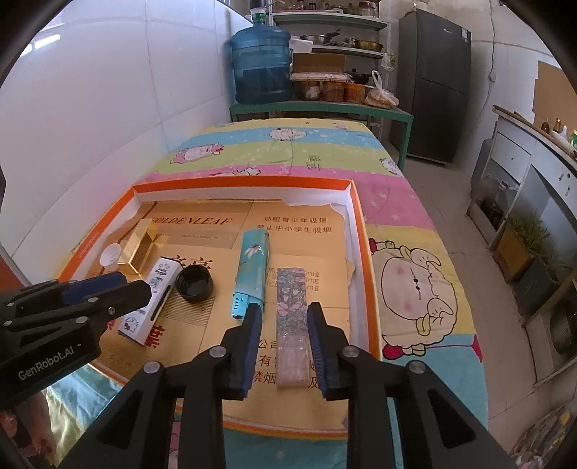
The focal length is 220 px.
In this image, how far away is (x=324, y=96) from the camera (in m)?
0.797

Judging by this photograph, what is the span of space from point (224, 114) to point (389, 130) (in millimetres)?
1841

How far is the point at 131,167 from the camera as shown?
0.346 metres

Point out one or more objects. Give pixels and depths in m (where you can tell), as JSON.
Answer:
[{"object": "water jug", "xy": [261, 67]}, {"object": "floral box", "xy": [292, 321], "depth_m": 0.131}]

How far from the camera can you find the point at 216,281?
0.174 metres

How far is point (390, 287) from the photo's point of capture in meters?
0.169

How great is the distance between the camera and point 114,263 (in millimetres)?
178

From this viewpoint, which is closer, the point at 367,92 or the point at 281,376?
the point at 281,376

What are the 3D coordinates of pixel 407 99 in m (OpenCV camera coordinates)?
(1.019, -1.297, 1.320)

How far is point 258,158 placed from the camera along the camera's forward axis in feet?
1.161

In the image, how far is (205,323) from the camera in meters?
0.150

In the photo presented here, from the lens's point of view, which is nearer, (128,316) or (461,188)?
(128,316)

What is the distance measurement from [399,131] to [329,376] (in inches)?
90.91

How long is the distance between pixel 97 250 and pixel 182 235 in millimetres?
126

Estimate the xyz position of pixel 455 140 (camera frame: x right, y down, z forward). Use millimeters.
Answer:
(1568, -1044, 1398)

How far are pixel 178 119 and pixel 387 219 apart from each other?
0.577 meters

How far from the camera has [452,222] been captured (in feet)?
3.390

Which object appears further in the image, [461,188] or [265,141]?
[461,188]
